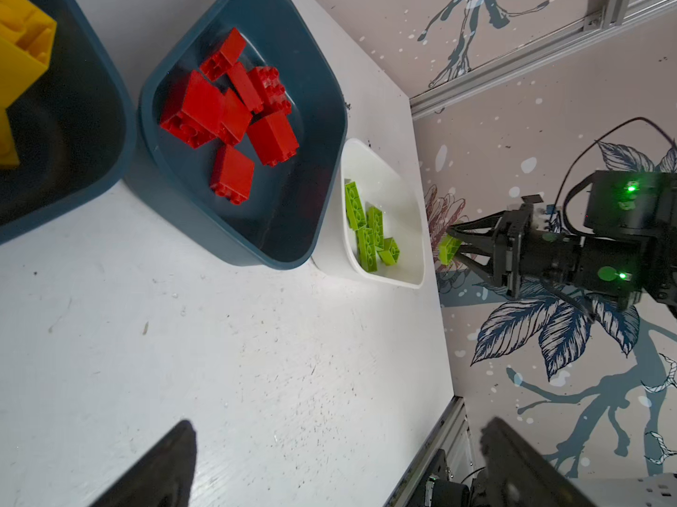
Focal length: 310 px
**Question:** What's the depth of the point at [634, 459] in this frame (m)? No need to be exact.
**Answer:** Its depth is about 0.62m.

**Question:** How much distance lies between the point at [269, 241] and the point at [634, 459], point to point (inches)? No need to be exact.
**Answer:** Around 32in.

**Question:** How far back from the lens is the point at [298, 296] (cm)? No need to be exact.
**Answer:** That's 36cm.

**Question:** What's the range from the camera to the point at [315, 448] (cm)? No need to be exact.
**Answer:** The depth is 34cm.

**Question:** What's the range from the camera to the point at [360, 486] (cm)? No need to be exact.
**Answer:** It's 40cm away.

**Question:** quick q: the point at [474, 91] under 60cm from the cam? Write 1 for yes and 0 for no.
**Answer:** 0

